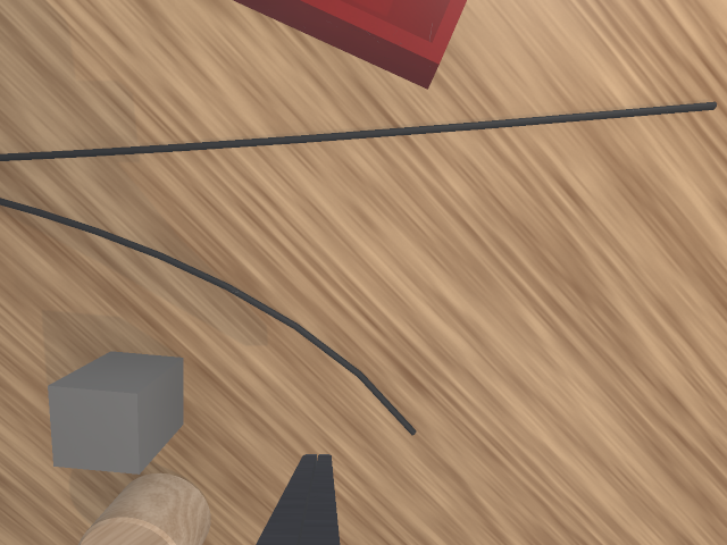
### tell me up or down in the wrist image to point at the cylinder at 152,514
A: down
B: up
A

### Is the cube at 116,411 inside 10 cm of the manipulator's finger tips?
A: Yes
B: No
A

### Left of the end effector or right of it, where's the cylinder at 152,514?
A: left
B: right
A

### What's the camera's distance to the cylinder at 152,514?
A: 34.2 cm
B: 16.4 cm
B

